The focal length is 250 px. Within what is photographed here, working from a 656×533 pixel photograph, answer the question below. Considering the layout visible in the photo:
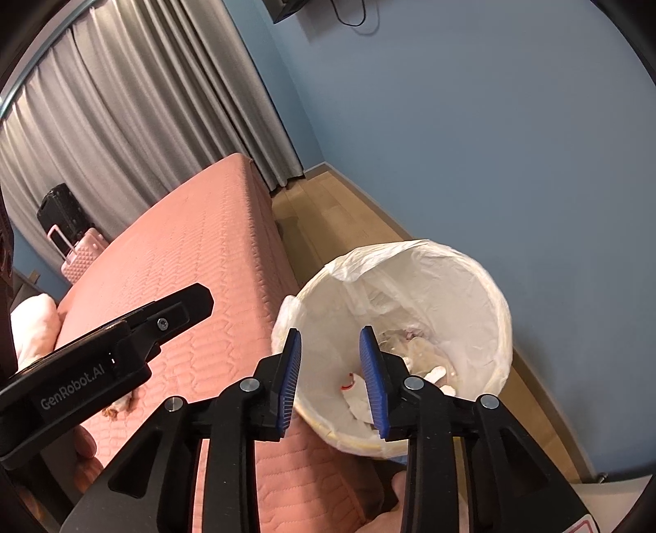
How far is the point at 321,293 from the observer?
322 mm

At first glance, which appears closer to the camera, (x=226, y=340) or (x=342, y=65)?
(x=226, y=340)

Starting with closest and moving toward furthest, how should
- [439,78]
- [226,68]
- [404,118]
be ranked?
[439,78] → [404,118] → [226,68]

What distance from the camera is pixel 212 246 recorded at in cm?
49.8

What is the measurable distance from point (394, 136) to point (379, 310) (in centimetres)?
57.2

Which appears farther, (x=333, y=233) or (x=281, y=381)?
(x=333, y=233)

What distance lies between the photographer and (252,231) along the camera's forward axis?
51.2cm

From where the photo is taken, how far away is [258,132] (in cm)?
138.0

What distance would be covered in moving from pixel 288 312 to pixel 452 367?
0.260 meters

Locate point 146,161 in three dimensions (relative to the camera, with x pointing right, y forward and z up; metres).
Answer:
(-1.198, 1.216, 0.747)

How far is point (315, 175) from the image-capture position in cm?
167.8

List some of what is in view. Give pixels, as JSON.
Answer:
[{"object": "pink suitcase", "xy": [80, 258]}]

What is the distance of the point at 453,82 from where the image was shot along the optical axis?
13.01 inches

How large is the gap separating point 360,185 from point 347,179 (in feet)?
0.507

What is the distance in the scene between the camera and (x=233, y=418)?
6.3 centimetres

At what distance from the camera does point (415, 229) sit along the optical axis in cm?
91.0

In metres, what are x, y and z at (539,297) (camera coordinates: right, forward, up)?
(0.457, 0.410, -0.047)

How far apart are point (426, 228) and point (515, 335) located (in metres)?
0.459
